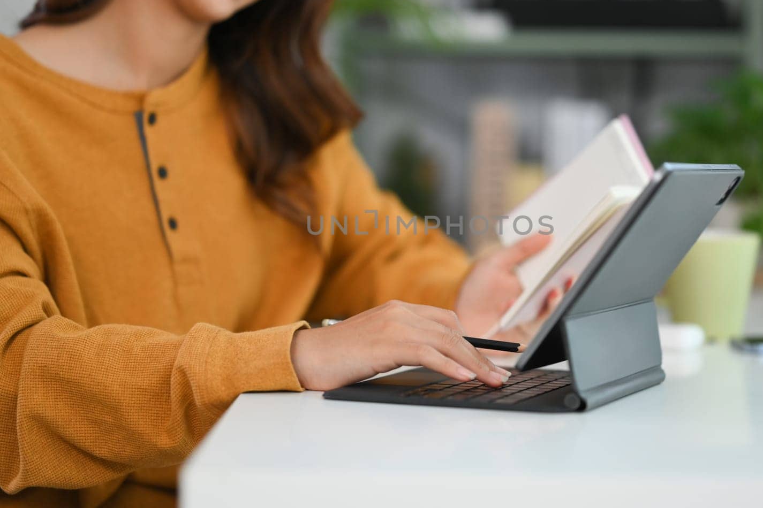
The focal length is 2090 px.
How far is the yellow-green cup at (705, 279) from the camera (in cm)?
242.5
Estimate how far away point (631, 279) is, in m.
1.959
